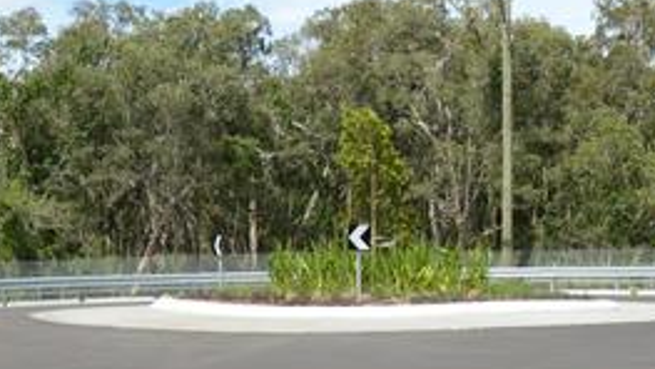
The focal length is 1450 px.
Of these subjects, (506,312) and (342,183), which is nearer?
(506,312)

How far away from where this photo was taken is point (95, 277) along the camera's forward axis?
141 ft

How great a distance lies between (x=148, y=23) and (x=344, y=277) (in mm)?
42283

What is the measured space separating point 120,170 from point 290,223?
49.8ft

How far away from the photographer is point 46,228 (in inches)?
2518

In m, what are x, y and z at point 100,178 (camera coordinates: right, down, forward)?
(-10.13, -0.28, 64.38)

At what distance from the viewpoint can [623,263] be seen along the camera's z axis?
145 ft

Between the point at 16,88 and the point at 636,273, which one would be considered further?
the point at 16,88

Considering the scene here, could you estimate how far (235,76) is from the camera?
64.9 metres

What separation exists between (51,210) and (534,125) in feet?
75.6

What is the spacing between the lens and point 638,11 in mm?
77989

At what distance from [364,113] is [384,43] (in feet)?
95.4

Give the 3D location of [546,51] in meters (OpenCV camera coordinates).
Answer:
(10.30, -6.29, 69.41)

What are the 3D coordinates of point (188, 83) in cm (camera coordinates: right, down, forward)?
(-609, -441, 6316)

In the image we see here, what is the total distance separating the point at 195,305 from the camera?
30.2 m

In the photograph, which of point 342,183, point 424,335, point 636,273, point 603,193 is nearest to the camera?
point 424,335

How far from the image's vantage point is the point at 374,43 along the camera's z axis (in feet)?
230

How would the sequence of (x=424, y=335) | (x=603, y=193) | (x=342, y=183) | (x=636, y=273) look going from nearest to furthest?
(x=424, y=335)
(x=636, y=273)
(x=603, y=193)
(x=342, y=183)

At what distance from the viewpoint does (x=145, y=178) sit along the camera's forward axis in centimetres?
6570

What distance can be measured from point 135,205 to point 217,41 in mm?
9403

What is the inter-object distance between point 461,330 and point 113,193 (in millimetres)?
43080

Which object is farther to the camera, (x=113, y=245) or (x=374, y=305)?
(x=113, y=245)

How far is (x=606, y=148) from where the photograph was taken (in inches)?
2518
